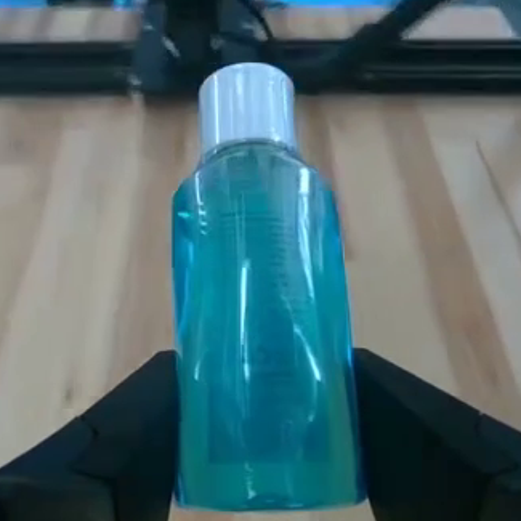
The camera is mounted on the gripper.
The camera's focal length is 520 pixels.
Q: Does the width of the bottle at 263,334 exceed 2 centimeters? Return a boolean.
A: True
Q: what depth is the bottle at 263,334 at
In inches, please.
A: 3.6 inches from the camera.
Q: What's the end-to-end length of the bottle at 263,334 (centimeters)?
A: Roughly 8.9 centimeters.
